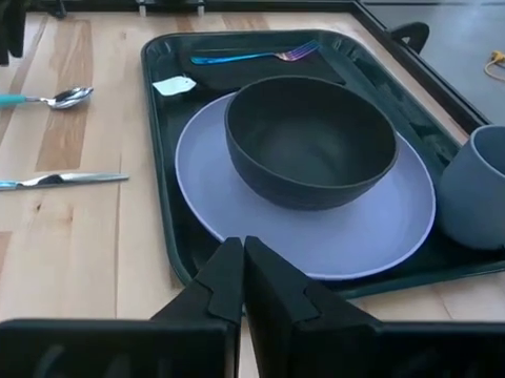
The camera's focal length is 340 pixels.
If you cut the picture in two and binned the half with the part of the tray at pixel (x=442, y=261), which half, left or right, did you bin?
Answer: Right.
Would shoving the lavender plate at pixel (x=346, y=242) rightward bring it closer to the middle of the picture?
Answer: No.
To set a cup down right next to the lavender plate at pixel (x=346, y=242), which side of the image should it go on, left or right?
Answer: Right.
